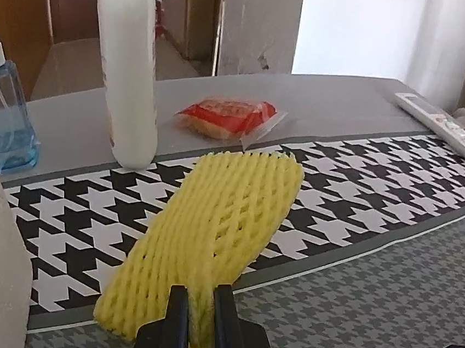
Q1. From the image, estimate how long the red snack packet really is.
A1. Somewhere around 77 millimetres.

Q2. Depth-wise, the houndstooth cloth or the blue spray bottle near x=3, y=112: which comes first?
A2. The blue spray bottle is closer.

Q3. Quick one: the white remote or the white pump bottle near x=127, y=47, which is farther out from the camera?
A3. The white remote lies farther out.

